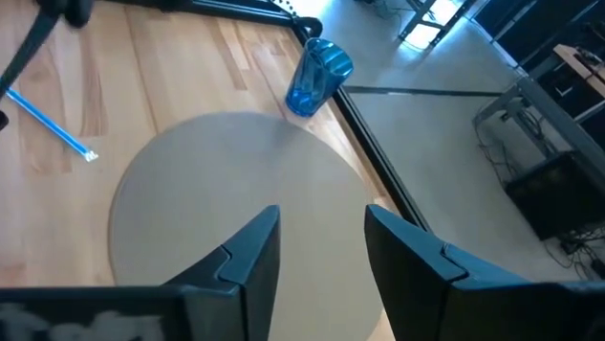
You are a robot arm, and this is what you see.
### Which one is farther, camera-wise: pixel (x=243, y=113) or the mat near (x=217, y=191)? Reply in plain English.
The more distant is pixel (x=243, y=113).

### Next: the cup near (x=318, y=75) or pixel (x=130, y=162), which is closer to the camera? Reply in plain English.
Pixel (x=130, y=162).

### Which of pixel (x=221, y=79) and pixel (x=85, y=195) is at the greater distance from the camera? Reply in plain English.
It would be pixel (x=221, y=79).

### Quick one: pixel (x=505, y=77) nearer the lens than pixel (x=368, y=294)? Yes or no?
No

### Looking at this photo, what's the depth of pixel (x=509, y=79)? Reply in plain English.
It's roughly 405.3 cm from the lens.

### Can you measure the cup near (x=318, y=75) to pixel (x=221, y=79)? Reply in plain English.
It's about 16.8 cm.

